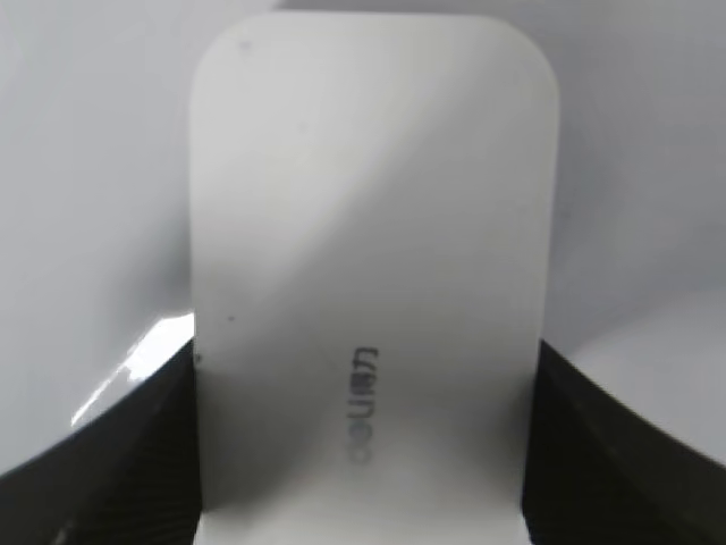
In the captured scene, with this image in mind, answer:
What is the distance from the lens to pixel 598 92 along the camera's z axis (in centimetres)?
13.3

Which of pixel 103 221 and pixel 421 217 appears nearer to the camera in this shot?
pixel 421 217

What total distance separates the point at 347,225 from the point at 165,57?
2.80 inches

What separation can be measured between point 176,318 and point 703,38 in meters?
0.145

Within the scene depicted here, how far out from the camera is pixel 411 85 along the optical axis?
89mm

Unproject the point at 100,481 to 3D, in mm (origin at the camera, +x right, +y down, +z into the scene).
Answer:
(-32, 28, 67)

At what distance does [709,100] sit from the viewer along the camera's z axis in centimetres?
13.4

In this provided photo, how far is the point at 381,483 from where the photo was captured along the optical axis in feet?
0.327

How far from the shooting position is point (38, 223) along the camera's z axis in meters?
0.140

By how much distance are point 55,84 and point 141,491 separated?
0.332ft

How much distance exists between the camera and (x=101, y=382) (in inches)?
5.90

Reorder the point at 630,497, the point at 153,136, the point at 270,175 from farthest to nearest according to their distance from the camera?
the point at 153,136 → the point at 270,175 → the point at 630,497

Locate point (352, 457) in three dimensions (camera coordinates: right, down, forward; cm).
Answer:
(-0.2, 3.6, 9.9)

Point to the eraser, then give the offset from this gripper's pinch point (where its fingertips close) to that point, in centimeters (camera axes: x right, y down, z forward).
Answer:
(370, 284), offset (0.2, -2.0, -2.8)

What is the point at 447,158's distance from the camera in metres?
0.090

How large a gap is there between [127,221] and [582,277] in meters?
0.116

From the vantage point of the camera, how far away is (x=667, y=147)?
0.136 metres

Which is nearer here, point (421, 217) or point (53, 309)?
point (421, 217)
